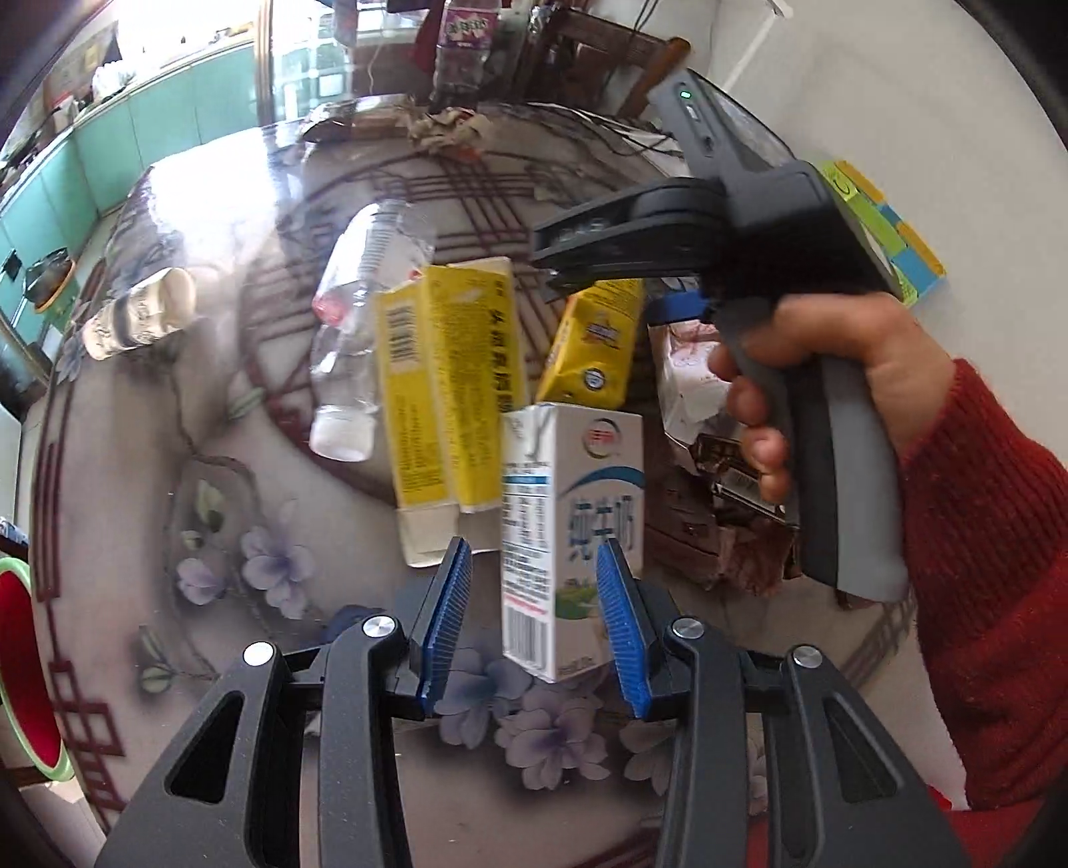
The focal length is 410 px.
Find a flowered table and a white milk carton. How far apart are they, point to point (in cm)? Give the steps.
Flowered table: pixel (234, 535), depth ≈ 17.3 cm
White milk carton: pixel (575, 535), depth ≈ 15.1 cm
Difference in the image plane ≈ 17.7 cm
Depth difference = 17.3 − 15.1 = 2.2 cm
Straight-line distance = √(difference in the image plane² + depth difference²) = √(17.7² + 2.2²) = 17.8 cm
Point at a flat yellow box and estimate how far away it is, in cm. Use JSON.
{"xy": [441, 388], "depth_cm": 16.8}
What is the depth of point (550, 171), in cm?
38.9
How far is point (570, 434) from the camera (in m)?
0.15
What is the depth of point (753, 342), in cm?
11.8
